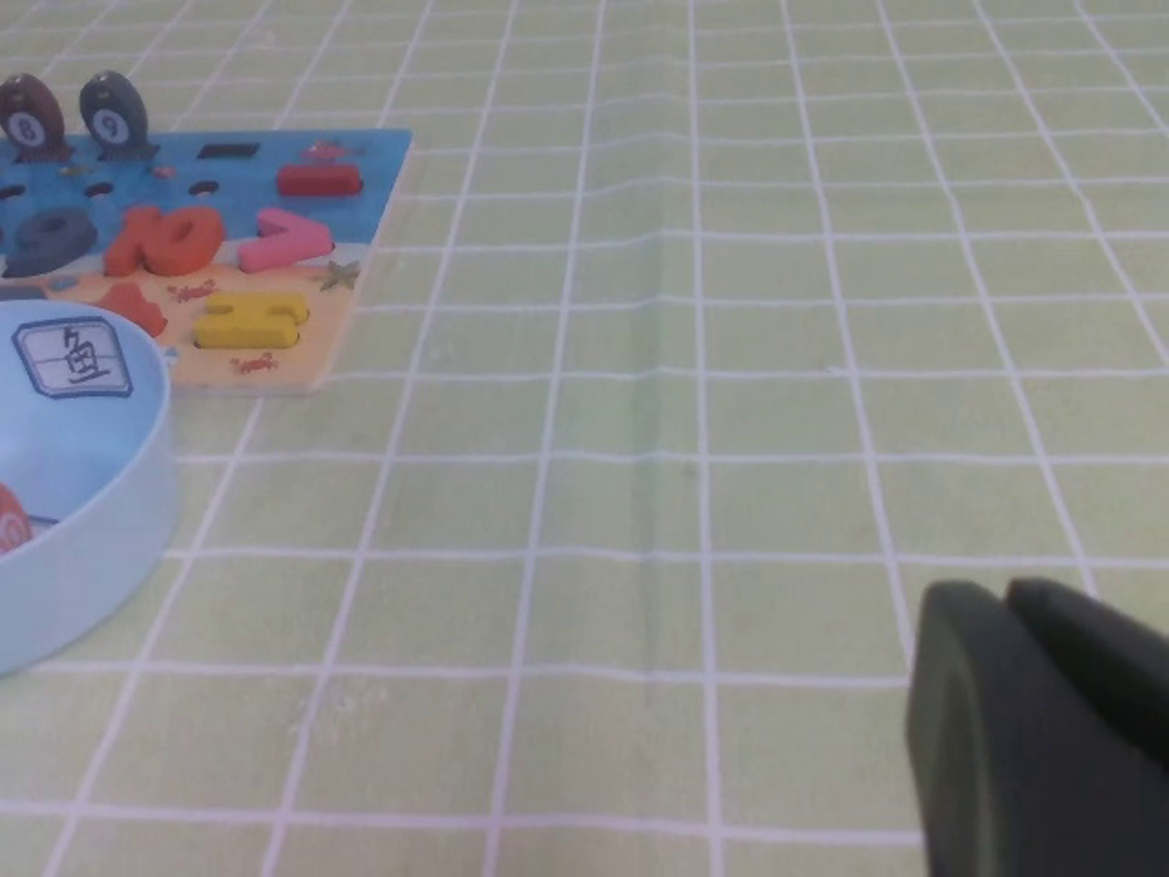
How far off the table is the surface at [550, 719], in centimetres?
0.0

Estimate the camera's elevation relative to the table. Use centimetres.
22.1

